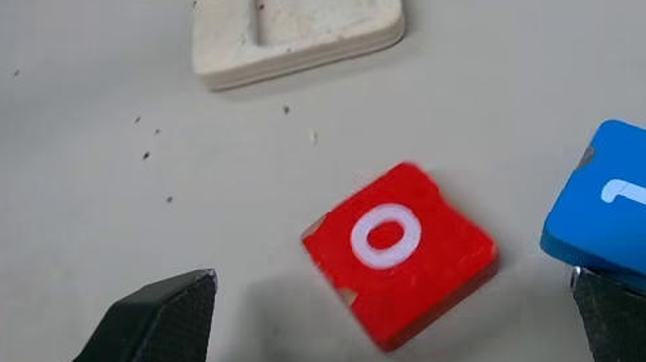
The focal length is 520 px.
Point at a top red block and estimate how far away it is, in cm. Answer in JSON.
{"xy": [394, 249], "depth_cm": 11.4}
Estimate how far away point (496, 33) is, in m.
0.15
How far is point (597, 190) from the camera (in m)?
0.10
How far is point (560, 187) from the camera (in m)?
0.12
